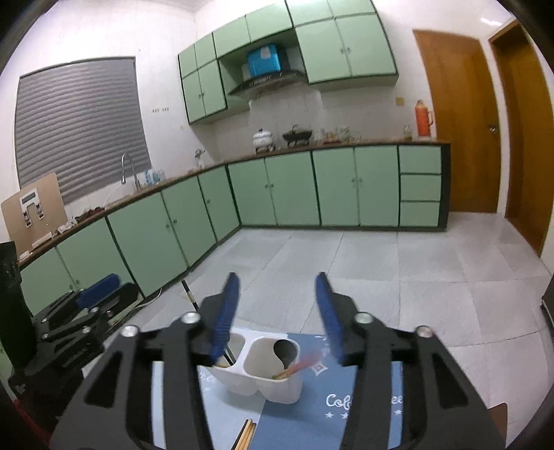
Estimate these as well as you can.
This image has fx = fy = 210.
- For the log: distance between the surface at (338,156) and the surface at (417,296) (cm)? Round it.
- 120 cm.
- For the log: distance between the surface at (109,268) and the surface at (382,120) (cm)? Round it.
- 264 cm.
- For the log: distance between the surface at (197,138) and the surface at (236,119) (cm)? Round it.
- 55 cm.
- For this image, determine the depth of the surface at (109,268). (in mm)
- 1079 mm.
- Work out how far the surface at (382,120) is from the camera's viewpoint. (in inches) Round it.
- 68 in.
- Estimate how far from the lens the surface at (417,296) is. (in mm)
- 971 mm.
